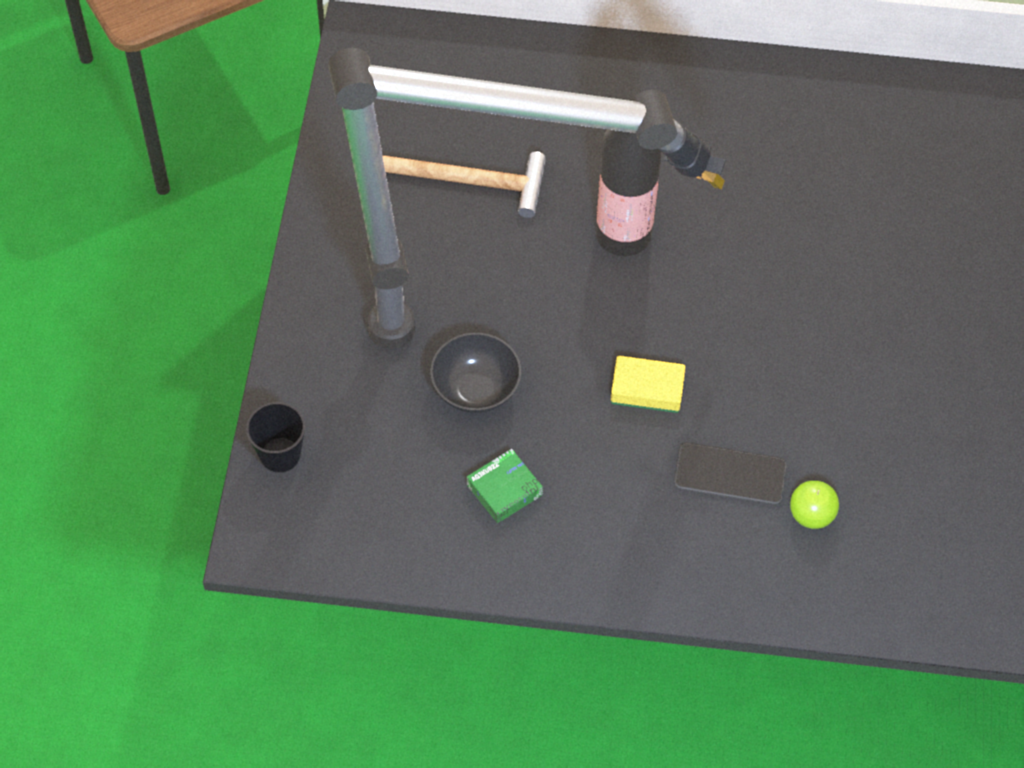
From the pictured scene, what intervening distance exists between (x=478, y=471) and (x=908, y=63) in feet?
3.48

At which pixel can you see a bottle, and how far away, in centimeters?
(626, 194), 307.8 centimeters

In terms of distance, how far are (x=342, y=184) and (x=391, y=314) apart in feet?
1.04

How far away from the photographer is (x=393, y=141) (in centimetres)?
332.6

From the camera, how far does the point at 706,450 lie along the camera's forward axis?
9.940ft

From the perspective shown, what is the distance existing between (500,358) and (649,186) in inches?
13.34

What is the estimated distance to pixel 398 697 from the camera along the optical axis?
11.611ft

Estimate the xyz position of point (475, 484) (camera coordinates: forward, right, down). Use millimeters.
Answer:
(2974, -53, 145)

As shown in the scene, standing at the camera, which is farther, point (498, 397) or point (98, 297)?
point (98, 297)

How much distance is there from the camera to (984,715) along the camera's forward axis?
11.599ft

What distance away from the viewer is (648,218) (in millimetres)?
3154

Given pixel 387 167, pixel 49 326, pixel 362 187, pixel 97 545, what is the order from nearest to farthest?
pixel 362 187 → pixel 387 167 → pixel 97 545 → pixel 49 326

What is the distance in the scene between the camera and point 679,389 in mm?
3054

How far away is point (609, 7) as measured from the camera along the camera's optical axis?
3413 millimetres

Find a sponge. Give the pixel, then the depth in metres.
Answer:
(648, 384), 3.058 metres

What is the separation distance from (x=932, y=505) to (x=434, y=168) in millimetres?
937

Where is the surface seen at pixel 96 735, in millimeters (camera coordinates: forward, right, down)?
(3497, -703, 595)

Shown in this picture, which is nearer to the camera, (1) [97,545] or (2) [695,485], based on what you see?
(2) [695,485]

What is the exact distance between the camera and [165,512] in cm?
371.7
